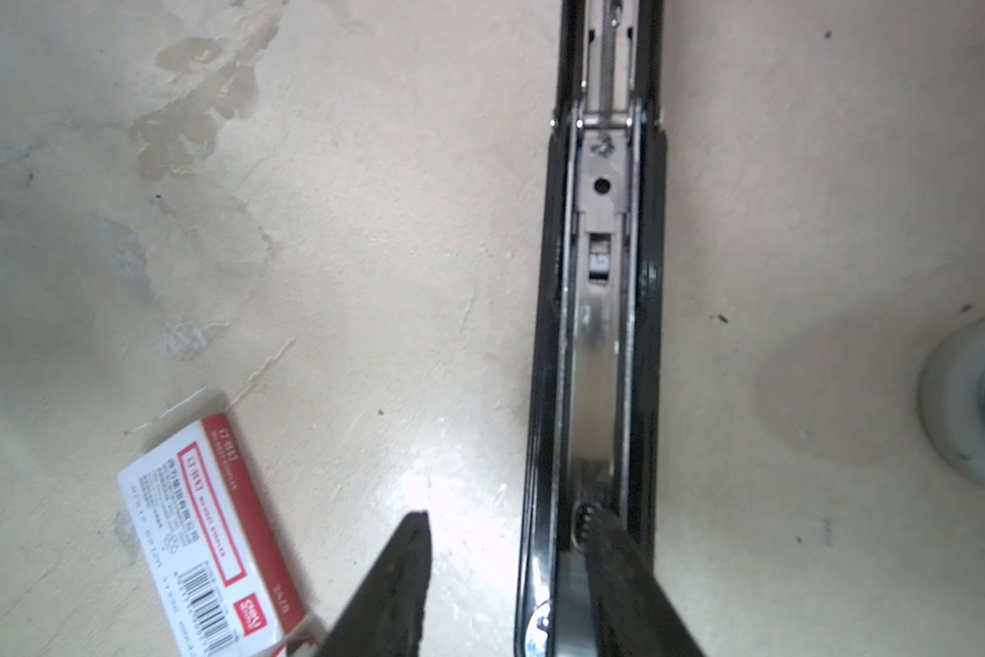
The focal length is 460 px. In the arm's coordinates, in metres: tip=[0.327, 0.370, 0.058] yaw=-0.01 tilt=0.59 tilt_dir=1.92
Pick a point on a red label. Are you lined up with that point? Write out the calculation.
Red label: pixel (248, 607)
Going straight down, the gripper lands at: (523, 508)
Offset right in the picture ≈ -0.089 m
Offset up in the picture ≈ -0.039 m
Picture right, in the arm's axes = (cos(yaw), sin(yaw)) = (cos(-0.01), sin(-0.01)) = (1.000, -0.010)
Picture up, in the arm's axes = (-sin(yaw), cos(yaw)) = (0.010, 1.000)
Move = offset right × picture right + offset up × picture up = -0.089 × (1.000, -0.010) + (-0.039) × (0.010, 1.000) = (-0.089, -0.038) m
Target = tip + move = (0.327, 0.370) + (-0.089, -0.038) = (0.238, 0.332) m
Length of the move = √((-0.089)² + (-0.038)²) = 0.097 m
Lined up (within 0.02 m)? 0.097 ≥ 0.02, so no
